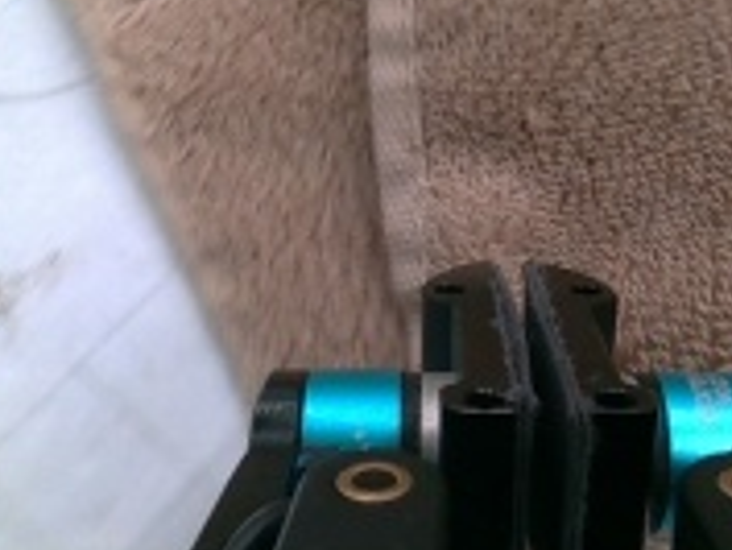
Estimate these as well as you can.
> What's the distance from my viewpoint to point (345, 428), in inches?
3.3 inches
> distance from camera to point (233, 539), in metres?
0.074 metres
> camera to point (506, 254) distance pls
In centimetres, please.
11.4 centimetres
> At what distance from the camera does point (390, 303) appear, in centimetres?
12.0 centimetres
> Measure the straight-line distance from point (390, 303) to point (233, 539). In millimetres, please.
52 millimetres
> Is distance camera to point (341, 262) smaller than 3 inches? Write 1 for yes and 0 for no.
0
